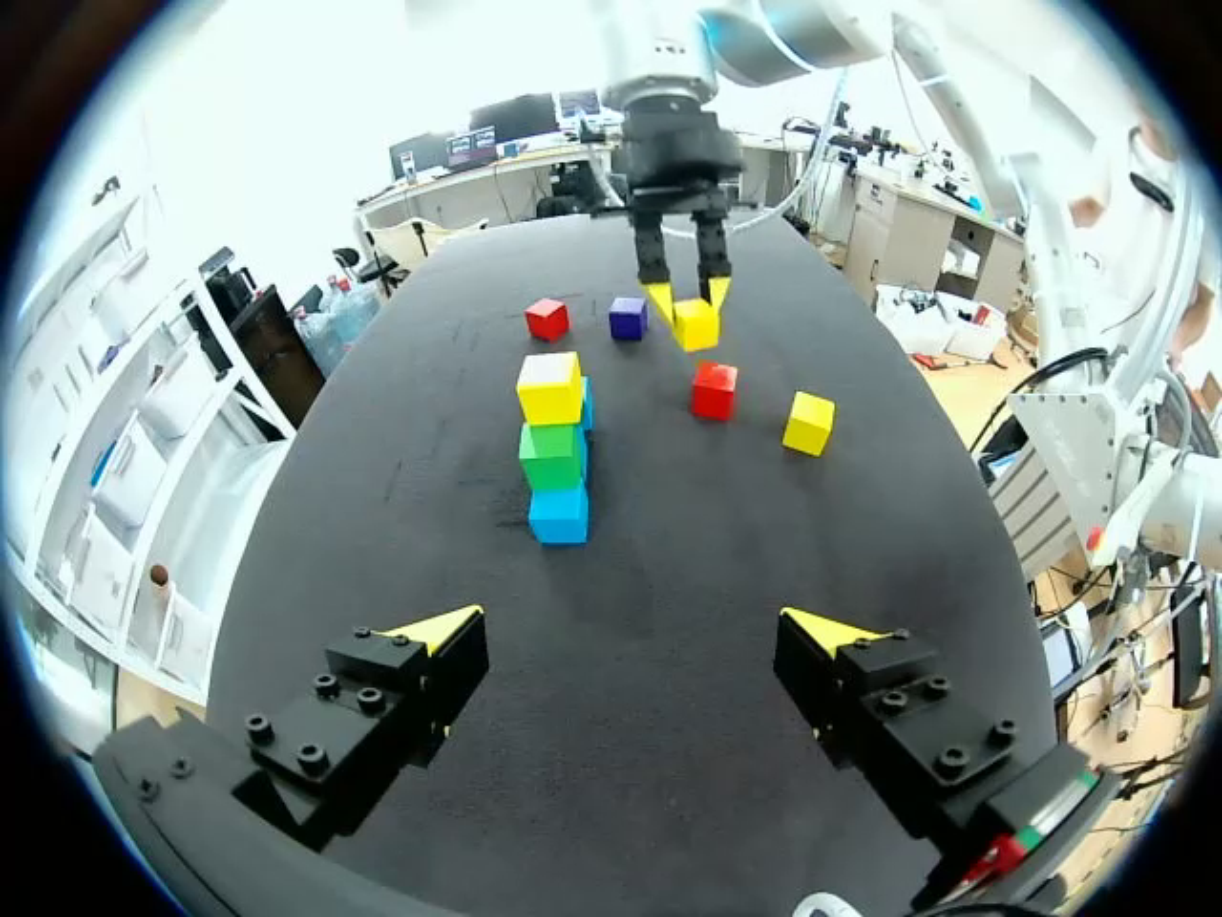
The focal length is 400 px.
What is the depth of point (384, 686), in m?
0.065
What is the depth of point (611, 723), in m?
0.182
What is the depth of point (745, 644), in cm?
20.3
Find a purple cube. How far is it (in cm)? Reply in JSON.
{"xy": [631, 316], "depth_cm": 35.9}
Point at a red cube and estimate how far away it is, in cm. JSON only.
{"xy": [715, 377], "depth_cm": 29.5}
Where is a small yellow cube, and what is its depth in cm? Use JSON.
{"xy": [697, 323], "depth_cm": 30.2}
